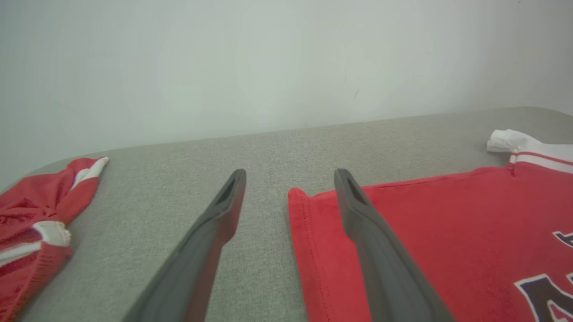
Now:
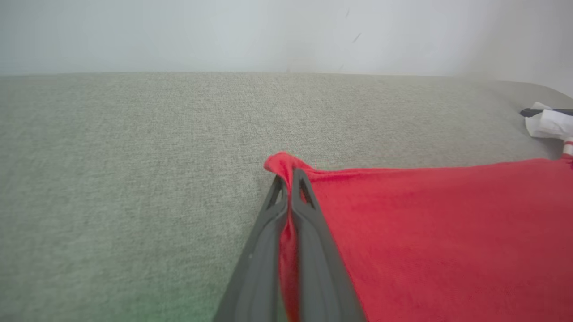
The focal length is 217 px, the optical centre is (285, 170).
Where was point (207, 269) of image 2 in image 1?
[255, 228]
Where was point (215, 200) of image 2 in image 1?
[257, 201]
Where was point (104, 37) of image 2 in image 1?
[182, 118]
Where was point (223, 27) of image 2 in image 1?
[256, 102]
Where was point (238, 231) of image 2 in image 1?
[268, 213]
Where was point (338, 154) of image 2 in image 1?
[325, 176]
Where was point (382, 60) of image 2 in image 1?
[378, 107]
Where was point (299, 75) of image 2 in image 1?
[306, 130]
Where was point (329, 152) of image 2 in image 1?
[320, 175]
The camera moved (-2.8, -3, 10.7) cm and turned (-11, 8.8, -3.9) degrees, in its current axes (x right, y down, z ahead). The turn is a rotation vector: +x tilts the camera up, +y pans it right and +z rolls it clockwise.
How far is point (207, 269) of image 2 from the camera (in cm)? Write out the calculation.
In image 1: (255, 228)
Lens distortion: small
Corrected for the turn = (255, 228) rotated by (11, -8.8, 3.9) degrees = (219, 183)
Disparity in y = 183 - 269 = -86 px
Pixels from centre = 183 - 170 = 13 px
Depth = (focal length * move down - pixels from centre * move ahead) / disparity = (217 * (-3) - 13 * 10.7) / (-86) = (-651 - 139.1) / (-86) = -790.1 / (-86) = 9.2 cm
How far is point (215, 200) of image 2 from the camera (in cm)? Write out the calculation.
In image 1: (257, 201)
Lens distortion: small
Corrected for the turn = (257, 201) rotated by (11, -8.8, 3.9) degrees = (222, 156)
Disparity in y = 156 - 200 = -44 px
Pixels from centre = 156 - 170 = -14 px
Depth = (focal length * move down - pixels from centre * move ahead) / disparity = (217 * (-3) - (-14) * 10.7) / (-44) = (-651 - (-149.8)) / (-44) = -501.2 / (-44) = 11.4 cm
